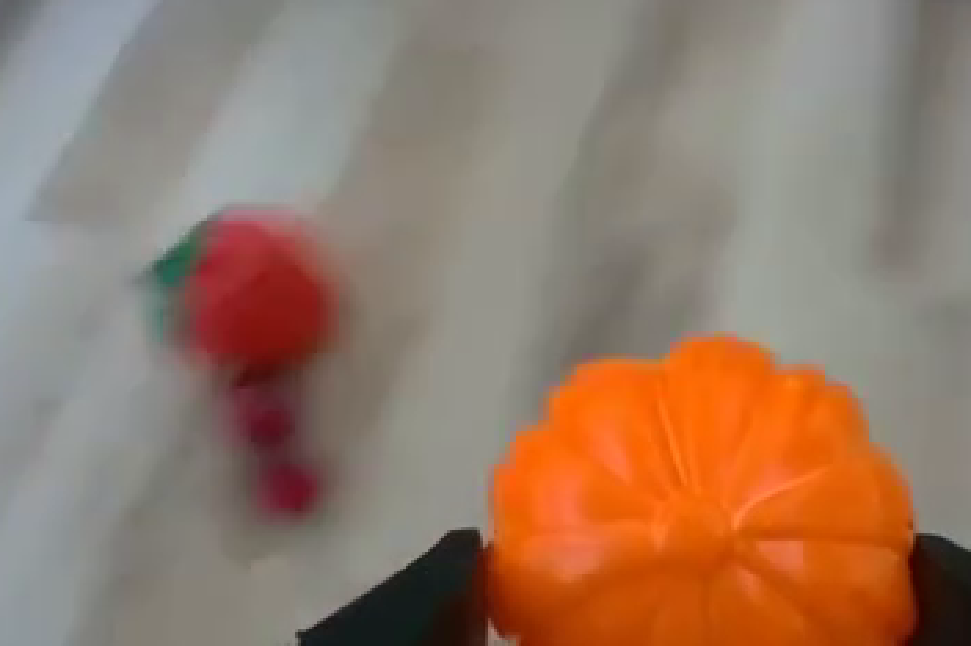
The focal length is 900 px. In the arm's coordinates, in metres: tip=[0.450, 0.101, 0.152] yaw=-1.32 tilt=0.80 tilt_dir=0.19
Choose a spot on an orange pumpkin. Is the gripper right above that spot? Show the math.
Orange pumpkin: at (699, 592)
Where the gripper would land: (694, 573)
Gap right in the image ≈ -0.002 m
Gap up in the image ≈ -0.008 m
Image right, in the arm's axes = (cos(yaw), sin(yaw)) = (cos(-1.32), sin(-1.32)) = (0.248, -0.969)
Image up, in the arm's axes = (-sin(yaw), cos(yaw)) = (0.969, 0.248)
Move = gap right · image right + gap up · image up = -0.002 · (0.248, -0.969) + (-0.008) · (0.969, 0.248) = (-0.008, 0.000) m
Target = tip + move = (0.450, 0.101) + (-0.008, 0.000) = (0.442, 0.101) m
Length of the move = √((-0.008)² + 0.000²) = 0.008 m
Lined up (within 0.02 m)? 0.008 < 0.02, so yes
